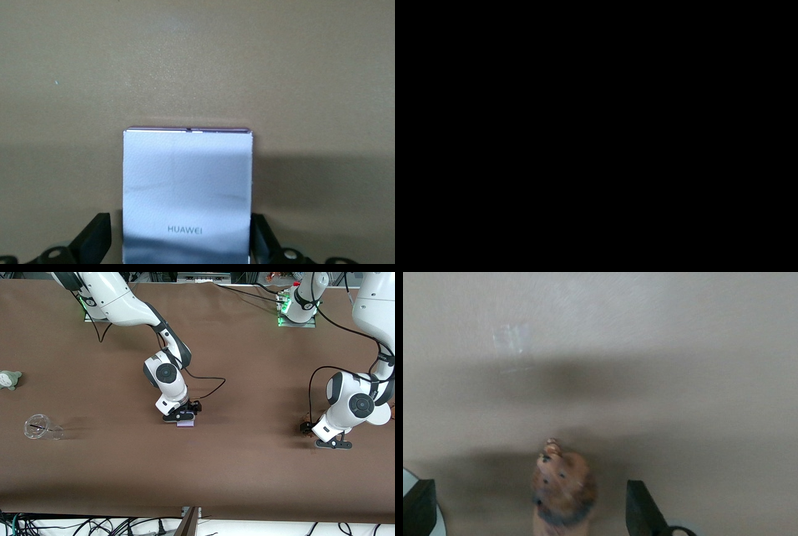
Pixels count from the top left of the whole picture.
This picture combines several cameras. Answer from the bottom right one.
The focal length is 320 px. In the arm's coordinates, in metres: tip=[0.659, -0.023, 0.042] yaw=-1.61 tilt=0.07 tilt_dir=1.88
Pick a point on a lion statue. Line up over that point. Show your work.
Lion statue: pixel (562, 491)
Going straight down, the gripper lands at: (533, 482)
Offset right in the image ≈ 0.015 m
Offset up in the image ≈ -0.001 m
Image right, in the arm's axes = (cos(yaw), sin(yaw)) = (cos(-1.61), sin(-1.61)) = (-0.039, -0.999)
Image up, in the arm's axes = (-sin(yaw), cos(yaw)) = (0.999, -0.039)
Move = offset right * image right + offset up * image up = 0.015 * (-0.039, -0.999) + (-0.001) * (0.999, -0.039) = (-0.002, -0.015) m
Target = tip + move = (0.659, -0.023) + (-0.002, -0.015) = (0.657, -0.038) m
Length of the move = sqrt((-0.002)^2 + (-0.015)^2) = 0.015 m
Lined up to begin with (within 0.02 m)? 0.015 < 0.02, so yes
